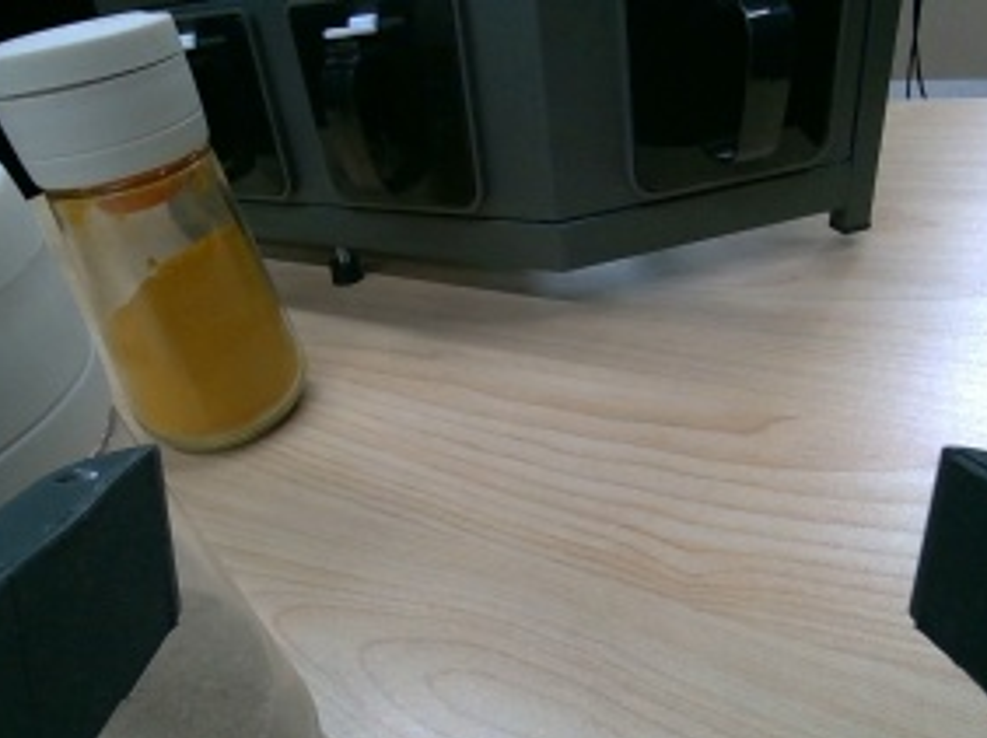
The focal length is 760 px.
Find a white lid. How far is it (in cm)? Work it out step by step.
Pixel: (85, 82)
Edges: (5, 129), (188, 69)
Span in the image = √((188 - 5)² + (129 - 69)²) = 193 px
True span ≈ 4.4 cm
Depth = focal length · true span / span in the image = 760 · 4.4 / 193 = 17.3 cm
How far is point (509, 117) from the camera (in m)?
0.225
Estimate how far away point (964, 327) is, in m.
0.219
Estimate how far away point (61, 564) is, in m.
0.064
